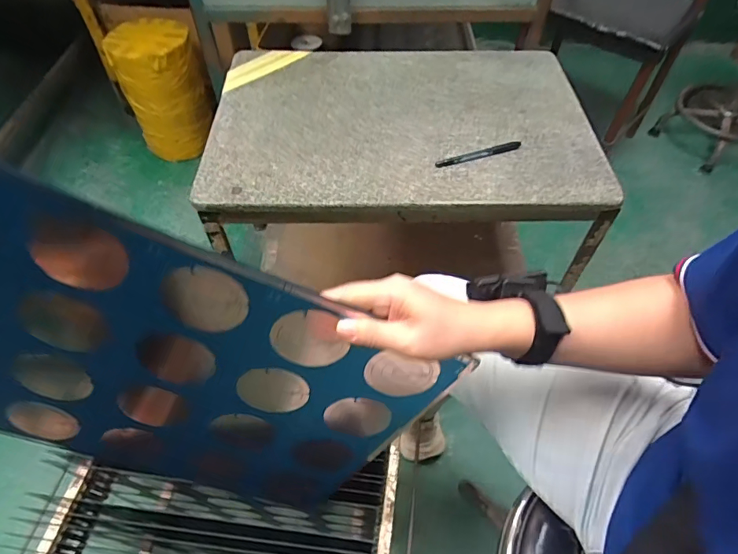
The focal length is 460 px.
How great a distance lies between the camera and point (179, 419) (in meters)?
0.439

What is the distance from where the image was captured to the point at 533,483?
509 millimetres

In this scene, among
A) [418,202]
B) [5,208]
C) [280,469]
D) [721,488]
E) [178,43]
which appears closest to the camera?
[721,488]

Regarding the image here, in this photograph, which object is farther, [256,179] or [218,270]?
[256,179]

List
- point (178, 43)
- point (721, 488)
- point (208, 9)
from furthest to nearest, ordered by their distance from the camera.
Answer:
point (178, 43) → point (208, 9) → point (721, 488)

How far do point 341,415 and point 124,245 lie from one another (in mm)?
245

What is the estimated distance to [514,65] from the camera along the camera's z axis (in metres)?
0.820

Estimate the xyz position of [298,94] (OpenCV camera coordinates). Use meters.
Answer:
(-0.120, -0.311, 0.779)

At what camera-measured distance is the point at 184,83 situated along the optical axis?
1255 mm

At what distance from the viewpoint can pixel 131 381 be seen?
1.321ft

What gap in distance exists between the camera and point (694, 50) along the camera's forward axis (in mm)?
1724

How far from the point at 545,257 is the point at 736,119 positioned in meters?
0.756

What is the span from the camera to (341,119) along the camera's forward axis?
2.431ft

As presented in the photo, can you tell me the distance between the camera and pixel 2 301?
341 millimetres

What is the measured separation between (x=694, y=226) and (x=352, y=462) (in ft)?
4.268

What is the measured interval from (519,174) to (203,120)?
1.055 metres

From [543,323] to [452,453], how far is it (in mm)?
643

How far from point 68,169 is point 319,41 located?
0.851 metres

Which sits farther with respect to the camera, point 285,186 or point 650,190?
point 650,190

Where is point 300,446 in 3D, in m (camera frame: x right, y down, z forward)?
(-0.071, 0.177, 0.478)

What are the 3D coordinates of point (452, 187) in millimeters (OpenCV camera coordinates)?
(118, -126, 645)

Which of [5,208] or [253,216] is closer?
[5,208]

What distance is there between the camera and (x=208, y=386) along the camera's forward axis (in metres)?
0.409
